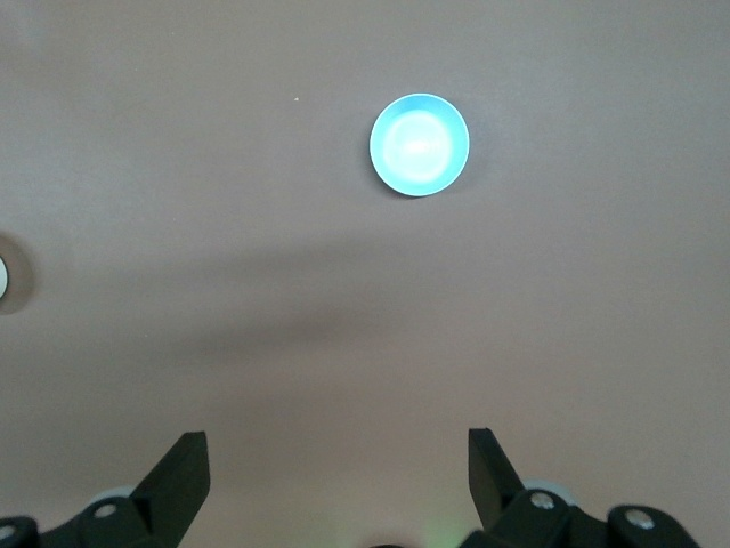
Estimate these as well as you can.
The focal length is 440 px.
- Locate a blue bowl and estimate the distance from the camera (centimeters). It may not be in the frame, in which case answer unknown.
- (419, 146), 56.4 centimetres
